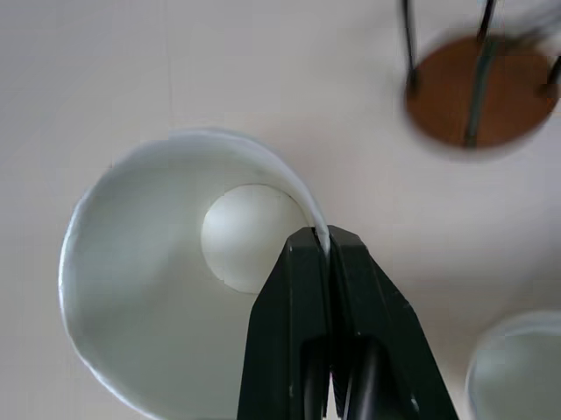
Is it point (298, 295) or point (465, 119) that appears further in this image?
point (465, 119)

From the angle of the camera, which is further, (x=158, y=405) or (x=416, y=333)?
(x=158, y=405)

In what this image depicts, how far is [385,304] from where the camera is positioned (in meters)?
0.06

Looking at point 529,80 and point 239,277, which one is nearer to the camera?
point 239,277

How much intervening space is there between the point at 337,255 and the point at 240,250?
0.08 metres

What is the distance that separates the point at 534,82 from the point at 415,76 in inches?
3.20

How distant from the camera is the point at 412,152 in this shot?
27.0 cm

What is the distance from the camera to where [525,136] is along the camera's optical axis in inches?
9.44

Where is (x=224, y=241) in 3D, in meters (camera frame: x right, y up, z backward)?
(-0.024, -0.013, -0.149)

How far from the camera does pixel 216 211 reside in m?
0.15

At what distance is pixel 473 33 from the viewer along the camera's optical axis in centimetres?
26.4

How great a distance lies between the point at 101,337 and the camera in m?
0.09

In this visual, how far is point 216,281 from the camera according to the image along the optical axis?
0.15 m

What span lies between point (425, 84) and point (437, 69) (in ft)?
0.05

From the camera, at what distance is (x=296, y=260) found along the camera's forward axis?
0.07 metres

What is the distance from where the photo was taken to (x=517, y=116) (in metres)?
0.24

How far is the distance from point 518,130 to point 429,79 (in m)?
0.08

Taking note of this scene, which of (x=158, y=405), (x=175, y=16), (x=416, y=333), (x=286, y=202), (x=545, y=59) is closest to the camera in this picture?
(x=416, y=333)

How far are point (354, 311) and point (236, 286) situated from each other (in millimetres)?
95

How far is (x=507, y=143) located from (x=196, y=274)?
0.23 m

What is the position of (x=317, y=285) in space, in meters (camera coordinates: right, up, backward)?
(0.007, -0.015, -0.068)

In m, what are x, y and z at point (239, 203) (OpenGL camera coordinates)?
(-0.017, 0.003, -0.145)

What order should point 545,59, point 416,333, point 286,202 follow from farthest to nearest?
1. point 545,59
2. point 286,202
3. point 416,333
